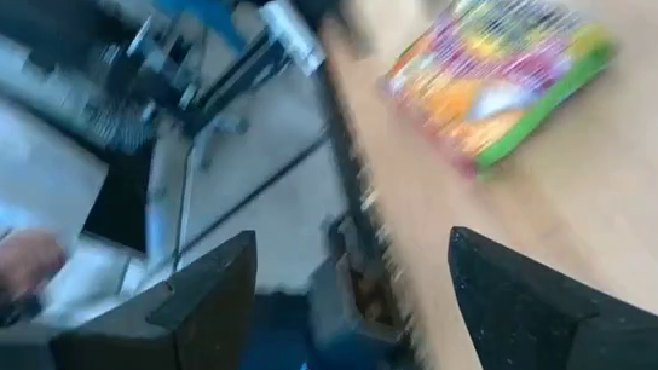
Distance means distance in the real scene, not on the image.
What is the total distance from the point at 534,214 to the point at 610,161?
0.146 feet

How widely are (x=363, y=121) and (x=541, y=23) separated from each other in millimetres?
157

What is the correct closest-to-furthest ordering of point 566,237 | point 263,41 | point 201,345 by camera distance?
point 201,345, point 566,237, point 263,41

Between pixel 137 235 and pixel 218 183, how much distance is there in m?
0.586

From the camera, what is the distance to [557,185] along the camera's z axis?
215 millimetres

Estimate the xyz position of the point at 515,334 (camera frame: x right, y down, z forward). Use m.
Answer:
(0.035, 0.028, 0.076)

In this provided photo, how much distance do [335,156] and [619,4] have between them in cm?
22.2

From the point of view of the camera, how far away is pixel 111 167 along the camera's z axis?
96.61 inches

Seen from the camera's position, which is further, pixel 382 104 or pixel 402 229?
pixel 382 104

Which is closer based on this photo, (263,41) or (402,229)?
(402,229)

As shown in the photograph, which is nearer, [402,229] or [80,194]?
[402,229]

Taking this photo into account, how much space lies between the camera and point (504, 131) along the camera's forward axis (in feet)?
0.759

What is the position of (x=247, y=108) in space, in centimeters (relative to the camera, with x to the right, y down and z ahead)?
(-52.6, -49.4, 249.4)

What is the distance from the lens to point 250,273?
86 mm

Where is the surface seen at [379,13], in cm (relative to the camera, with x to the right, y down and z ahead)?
(5.4, -18.5, 42.1)

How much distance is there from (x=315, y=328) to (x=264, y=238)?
1.567 m

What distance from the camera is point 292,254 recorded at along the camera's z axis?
5.150 ft

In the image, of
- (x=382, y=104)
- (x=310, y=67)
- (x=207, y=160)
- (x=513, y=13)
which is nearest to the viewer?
(x=513, y=13)

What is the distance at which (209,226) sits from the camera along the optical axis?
2134 mm

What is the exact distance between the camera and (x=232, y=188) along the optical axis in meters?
2.156

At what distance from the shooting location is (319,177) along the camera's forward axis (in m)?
1.675

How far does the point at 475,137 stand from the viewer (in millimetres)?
242

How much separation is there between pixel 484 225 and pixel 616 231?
0.063 metres
